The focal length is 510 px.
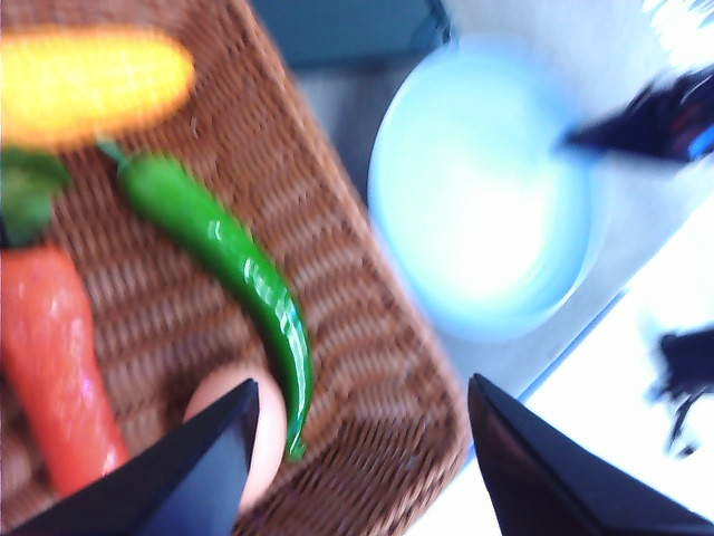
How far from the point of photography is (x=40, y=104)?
0.200 m

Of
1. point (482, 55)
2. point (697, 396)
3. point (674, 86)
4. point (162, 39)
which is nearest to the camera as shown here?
point (162, 39)

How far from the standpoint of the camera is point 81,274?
235 millimetres

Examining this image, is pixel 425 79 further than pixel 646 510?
Yes

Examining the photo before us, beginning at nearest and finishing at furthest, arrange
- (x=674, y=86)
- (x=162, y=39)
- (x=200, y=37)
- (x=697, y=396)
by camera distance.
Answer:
1. (x=162, y=39)
2. (x=200, y=37)
3. (x=674, y=86)
4. (x=697, y=396)

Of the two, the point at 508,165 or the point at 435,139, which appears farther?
the point at 508,165

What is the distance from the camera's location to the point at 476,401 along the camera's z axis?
11.5cm

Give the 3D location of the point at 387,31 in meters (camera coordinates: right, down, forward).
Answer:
(0.013, -0.190, 0.410)

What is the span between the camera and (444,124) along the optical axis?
1.338 ft

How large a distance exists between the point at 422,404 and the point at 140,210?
173 millimetres

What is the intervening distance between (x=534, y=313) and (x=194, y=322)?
256 millimetres

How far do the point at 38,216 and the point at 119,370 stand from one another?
0.254 feet

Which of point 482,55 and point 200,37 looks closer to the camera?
point 200,37

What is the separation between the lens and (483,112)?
1.410ft

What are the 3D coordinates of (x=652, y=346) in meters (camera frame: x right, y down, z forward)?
(0.274, 0.077, 0.497)

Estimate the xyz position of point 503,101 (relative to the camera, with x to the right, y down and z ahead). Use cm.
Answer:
(11.4, -14.3, 43.7)

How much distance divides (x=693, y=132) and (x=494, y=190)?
0.143m

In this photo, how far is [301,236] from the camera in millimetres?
273

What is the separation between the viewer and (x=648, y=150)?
14.20 inches

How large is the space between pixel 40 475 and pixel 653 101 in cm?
41.4

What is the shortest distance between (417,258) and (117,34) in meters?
0.221

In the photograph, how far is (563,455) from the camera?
86 millimetres

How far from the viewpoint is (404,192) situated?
36.9 cm
